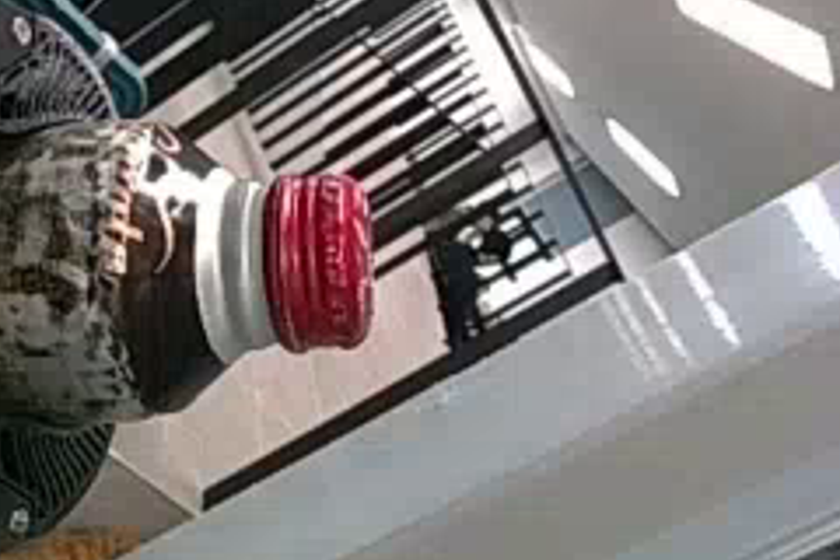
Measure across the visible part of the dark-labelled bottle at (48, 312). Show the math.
Actual size ≈ 5.5 cm
Edges: (44, 136), (52, 426)
Size in pixels = √((52 − 44)² + (426 − 136)²) = 290 px
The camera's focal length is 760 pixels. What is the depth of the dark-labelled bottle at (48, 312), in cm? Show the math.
Distance from the camera = focal length × actual size ÷ size in pixels = 760 × 5.5 ÷ 290 = 14.4 cm
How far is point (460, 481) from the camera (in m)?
0.190
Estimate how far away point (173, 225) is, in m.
0.134
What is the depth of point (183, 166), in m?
0.140
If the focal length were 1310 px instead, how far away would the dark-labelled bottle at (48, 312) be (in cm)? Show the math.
Distance from the camera = focal length × actual size ÷ size in pixels = 1310 × 5.5 ÷ 290 = 24.8 cm
